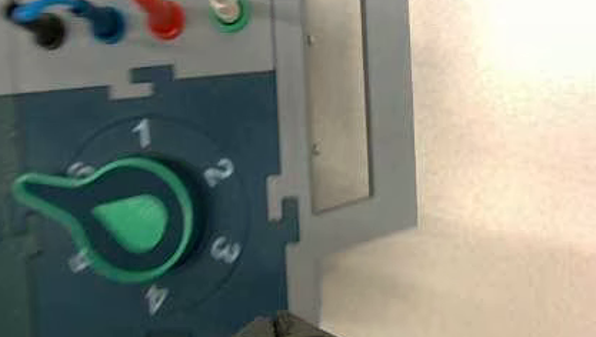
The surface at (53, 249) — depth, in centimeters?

22.6 centimeters.

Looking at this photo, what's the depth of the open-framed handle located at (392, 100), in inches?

8.9 inches.

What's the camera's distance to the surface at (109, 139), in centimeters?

22.5 centimeters.

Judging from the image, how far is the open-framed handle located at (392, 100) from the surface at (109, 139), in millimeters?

105 millimeters.

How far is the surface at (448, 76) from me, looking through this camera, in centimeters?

29.9 centimeters.

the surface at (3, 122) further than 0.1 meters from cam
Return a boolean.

True

